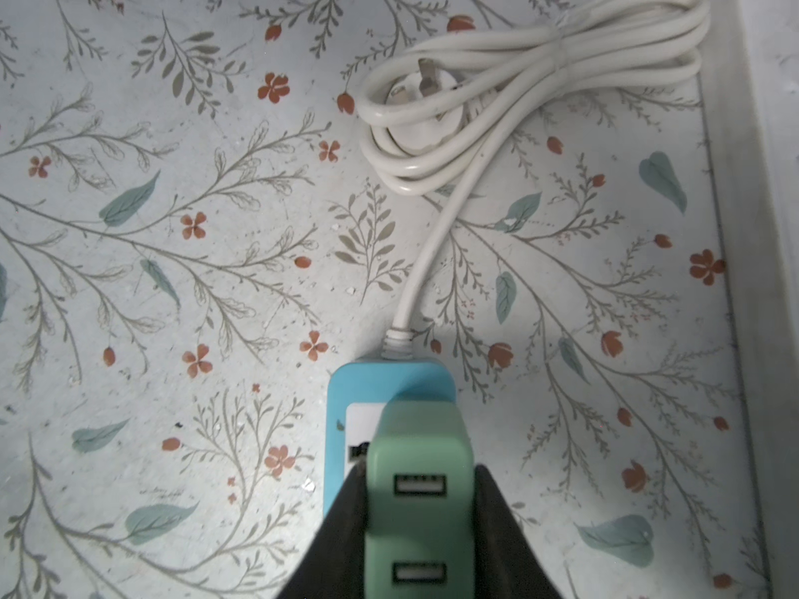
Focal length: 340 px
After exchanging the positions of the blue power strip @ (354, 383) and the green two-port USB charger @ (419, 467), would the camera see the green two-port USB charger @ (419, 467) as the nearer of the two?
No.
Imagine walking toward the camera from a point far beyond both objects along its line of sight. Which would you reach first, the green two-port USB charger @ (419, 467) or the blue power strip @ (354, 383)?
The blue power strip.
